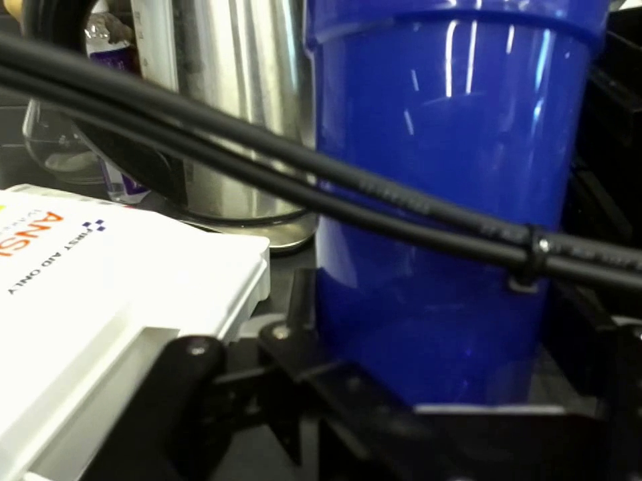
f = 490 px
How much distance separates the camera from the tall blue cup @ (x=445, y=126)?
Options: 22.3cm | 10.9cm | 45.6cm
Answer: 10.9cm
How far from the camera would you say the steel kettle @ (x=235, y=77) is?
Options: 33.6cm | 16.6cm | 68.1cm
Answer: 33.6cm
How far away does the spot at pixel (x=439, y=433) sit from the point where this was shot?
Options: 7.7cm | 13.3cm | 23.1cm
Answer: 7.7cm
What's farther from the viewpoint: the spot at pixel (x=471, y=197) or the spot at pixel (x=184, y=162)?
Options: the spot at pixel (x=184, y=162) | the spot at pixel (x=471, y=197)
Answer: the spot at pixel (x=184, y=162)
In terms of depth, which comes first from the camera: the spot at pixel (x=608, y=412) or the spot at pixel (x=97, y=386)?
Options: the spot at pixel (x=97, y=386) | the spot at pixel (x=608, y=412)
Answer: the spot at pixel (x=608, y=412)
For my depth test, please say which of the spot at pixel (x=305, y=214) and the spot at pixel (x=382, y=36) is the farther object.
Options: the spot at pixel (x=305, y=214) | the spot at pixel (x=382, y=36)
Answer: the spot at pixel (x=305, y=214)
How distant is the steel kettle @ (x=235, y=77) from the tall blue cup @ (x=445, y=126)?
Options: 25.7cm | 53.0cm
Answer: 25.7cm
